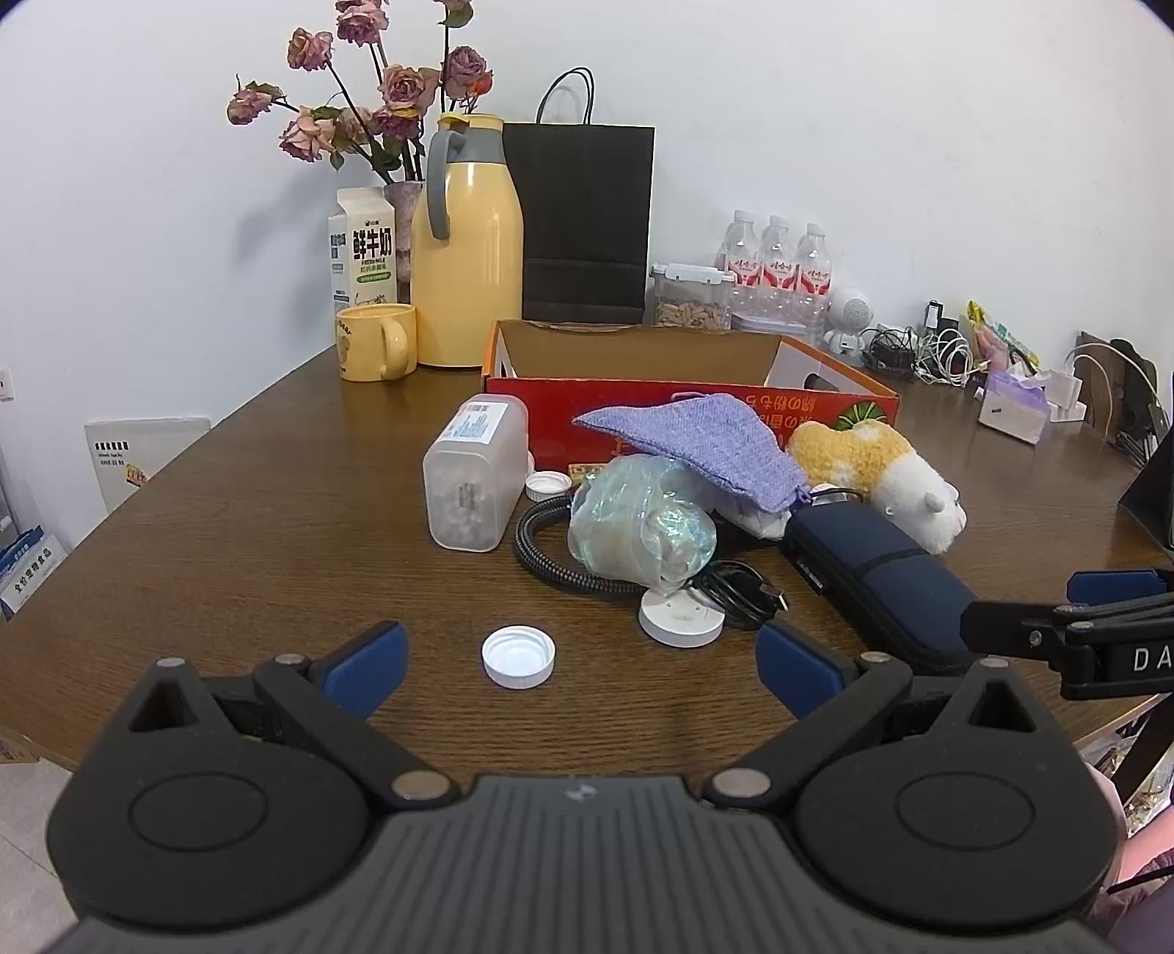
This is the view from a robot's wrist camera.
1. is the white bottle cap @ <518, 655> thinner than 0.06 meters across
Yes.
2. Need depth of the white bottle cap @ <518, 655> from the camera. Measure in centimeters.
22 centimeters.
